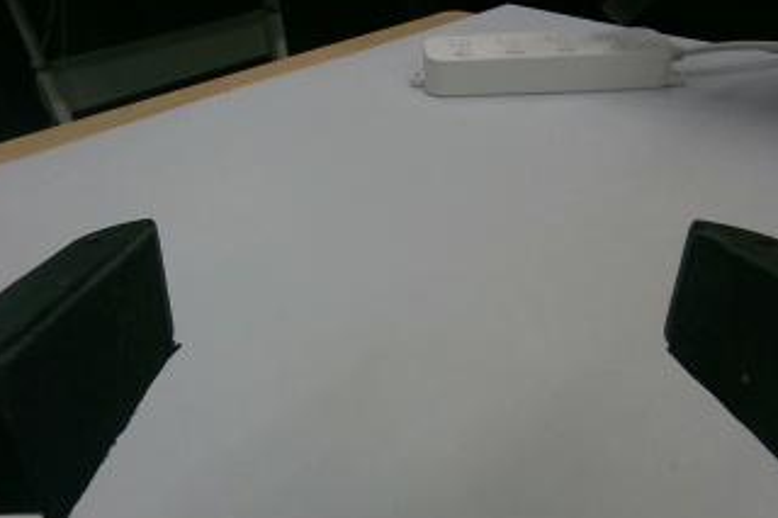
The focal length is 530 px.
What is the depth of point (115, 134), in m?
0.437
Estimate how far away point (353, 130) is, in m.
0.414
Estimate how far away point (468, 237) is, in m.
0.296
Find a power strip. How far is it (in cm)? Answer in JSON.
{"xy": [616, 59], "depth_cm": 42.4}
